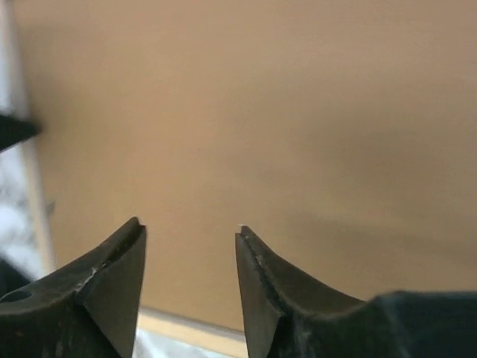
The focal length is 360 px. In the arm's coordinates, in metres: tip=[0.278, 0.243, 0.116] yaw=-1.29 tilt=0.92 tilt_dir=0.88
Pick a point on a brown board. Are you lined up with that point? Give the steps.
Brown board: pixel (306, 105)
Where the gripper would land if lowered straight down: (289, 197)
Offset right in the picture ≈ 0.011 m
Offset up in the picture ≈ 0.056 m
Picture right, in the arm's axes = (cos(yaw), sin(yaw)) = (cos(-1.29), sin(-1.29)) = (0.277, -0.961)
Picture up, in the arm's axes = (-sin(yaw), cos(yaw)) = (0.961, 0.277)
Move = offset right · picture right + offset up · picture up = 0.011 · (0.277, -0.961) + 0.056 · (0.961, 0.277) = (0.057, 0.005) m
Target = tip + move = (0.278, 0.243) + (0.057, 0.005) = (0.335, 0.248) m
Length of the move = √(0.057² + 0.005²) = 0.057 m
Lined up (within 0.02 m)? 0.057 ≥ 0.02, so no
